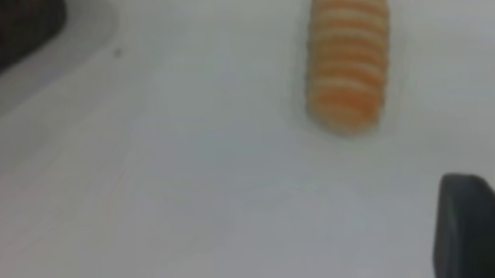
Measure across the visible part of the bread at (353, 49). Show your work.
Physical size ≈ 6.0 cm
Endpoints: (308, 48), (388, 51)
Apparent size = √((388 − 308)² + (51 − 48)²) = 80 px
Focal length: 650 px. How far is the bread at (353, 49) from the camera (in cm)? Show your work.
Depth = focal length × physical size / apparent size = 650 × 6.0 / 80 = 48.8 cm
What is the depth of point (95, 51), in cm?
54.3
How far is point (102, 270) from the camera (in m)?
0.445
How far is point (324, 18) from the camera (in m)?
0.499
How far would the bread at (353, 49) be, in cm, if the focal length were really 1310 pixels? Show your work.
Depth = focal length × physical size / apparent size = 1310 × 6.0 / 80 = 98.2 cm
